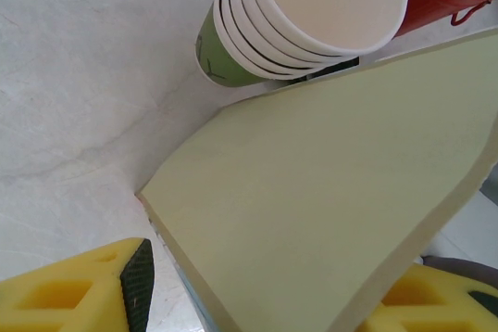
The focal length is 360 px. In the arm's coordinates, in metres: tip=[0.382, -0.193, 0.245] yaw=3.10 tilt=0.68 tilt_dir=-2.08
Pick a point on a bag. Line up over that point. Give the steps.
Bag: at (332, 201)
Spot straight below the gripper: (228, 256)
Offset right in the picture ≈ 0.018 m
Offset up in the picture ≈ 0.015 m
Picture right, in the arm's axes = (cos(yaw), sin(yaw)) = (cos(3.10), sin(3.10)) = (-0.999, 0.042)
Picture up, in the arm's axes = (-sin(yaw), cos(yaw)) = (-0.042, -0.999)
Move = offset right × picture right + offset up × picture up = 0.018 × (-0.999, 0.042) + 0.015 × (-0.042, -0.999) = (-0.019, -0.014) m
Target = tip + move = (0.382, -0.193) + (-0.019, -0.014) = (0.363, -0.207) m
Distance to move = √((-0.019)² + (-0.014)²) = 0.024 m
Lined up already (within 0.02 m)? 0.024 ≥ 0.02, so no
